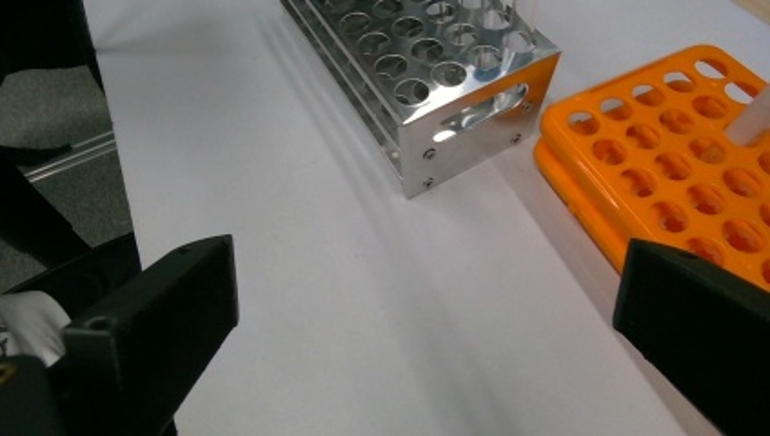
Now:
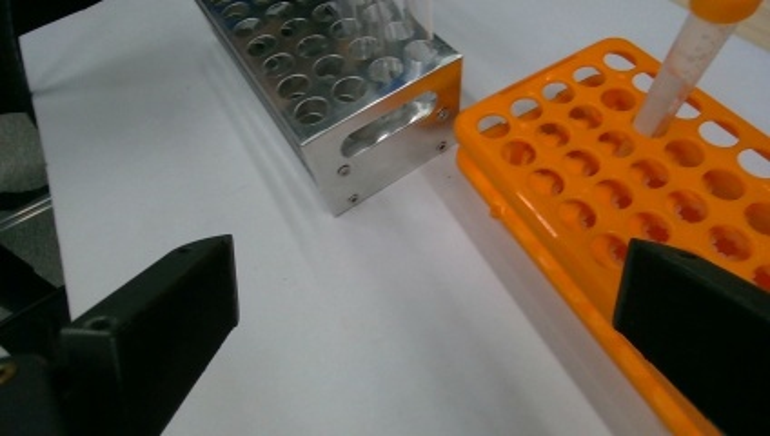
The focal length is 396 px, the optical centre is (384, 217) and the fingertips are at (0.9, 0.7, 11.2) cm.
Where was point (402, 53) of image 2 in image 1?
[500, 43]
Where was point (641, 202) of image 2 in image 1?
[734, 210]
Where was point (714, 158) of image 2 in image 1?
out of view
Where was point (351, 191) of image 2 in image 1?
[429, 175]
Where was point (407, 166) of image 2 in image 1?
[482, 154]
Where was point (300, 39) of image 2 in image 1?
[395, 19]
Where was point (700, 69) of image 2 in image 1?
out of view
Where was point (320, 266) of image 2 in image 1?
[392, 246]
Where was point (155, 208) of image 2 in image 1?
[224, 176]
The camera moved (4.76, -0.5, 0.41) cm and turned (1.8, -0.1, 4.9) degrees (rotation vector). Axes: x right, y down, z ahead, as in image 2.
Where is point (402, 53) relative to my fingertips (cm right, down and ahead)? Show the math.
In image 1: (500, 43)
Lens distortion: small
Corrected for the turn = (500, 43) rotated by (-1.8, 0.1, -4.9) degrees = (485, 48)
Shift in x = 485 − 402 = 83 px
Pixels from centre = 485 − 384 = 101 px
Depth = (focal length × move right − pixels from centre × move ahead) / shift = (396 × 4.76 − 101 × 0.41) / 83 = (1884.96 − 41.41) / 83 = 1843.55 / 83 = 22.2 cm
Right of the camera = (x − centre x) × depth / focal length = (402 − 384) × 22.2 / 396 = 1.0 cm
Down from the camera = (y − centre y) × depth / focal length = (53 − 217) × 22.2 / 396 = -9.2 cm
From the fingertips = (right, down, depth) − fingertips = (1.0, -9.2, 22.2) − (0.9, 0.7, 11.2) = (0.1, -9.9, 11.0) cm
Is that point where the fingertips would close? no
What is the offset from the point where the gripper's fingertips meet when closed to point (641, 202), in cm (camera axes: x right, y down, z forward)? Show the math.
In image 1: (734, 210)
Lens distortion: small
Corrected for the turn = (734, 210) rotated by (-1.8, 0.1, -4.9) degrees = (733, 193)
Shift in x = 733 − 641 = 92 px
Pixels from centre = 733 − 384 = 349 px
Depth = (focal length × move right − pixels from centre × move ahead) / shift = (396 × 4.76 − 349 × 0.41) / 92 = (1884.96 − 143.09) / 92 = 1741.87 / 92 = 18.9 cm
Right of the camera = (x − centre x) × depth / focal length = (641 − 384) × 18.9 / 396 = 12.3 cm
Down from the camera = (y − centre y) × depth / focal length = (202 − 217) × 18.9 / 396 = -0.7 cm
From the fingertips = (right, down, depth) − fingertips = (12.3, -0.7, 18.9) − (0.9, 0.7, 11.2) = (11.4, -1.4, 7.7) cm
Is that point where the fingertips would close? no
